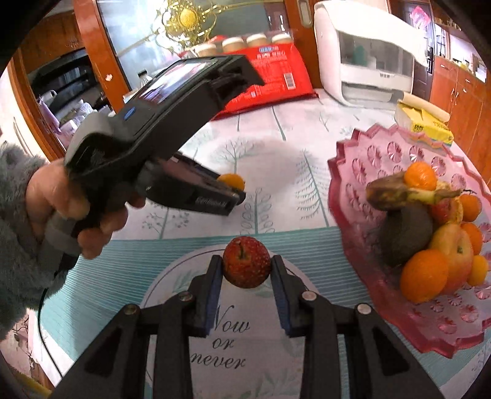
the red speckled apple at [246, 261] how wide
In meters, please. 0.03 meters.
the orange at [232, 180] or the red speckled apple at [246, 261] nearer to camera The red speckled apple.
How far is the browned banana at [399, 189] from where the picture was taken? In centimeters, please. 10 centimeters.
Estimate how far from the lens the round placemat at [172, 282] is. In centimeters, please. 19 centimeters.
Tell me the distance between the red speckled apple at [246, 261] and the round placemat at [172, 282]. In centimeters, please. 13 centimeters.
